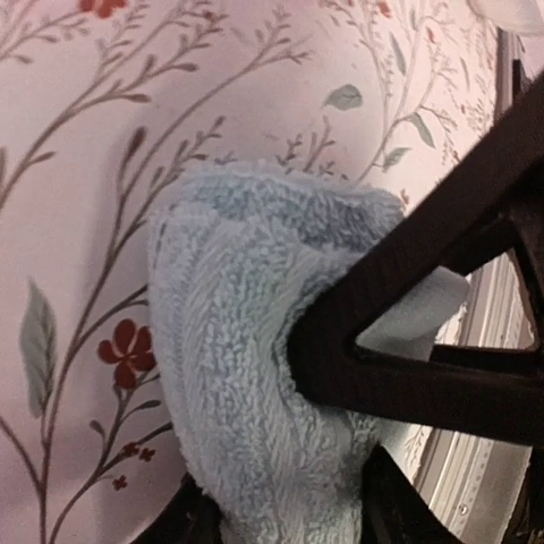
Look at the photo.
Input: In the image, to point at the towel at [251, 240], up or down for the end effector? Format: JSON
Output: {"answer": "up"}
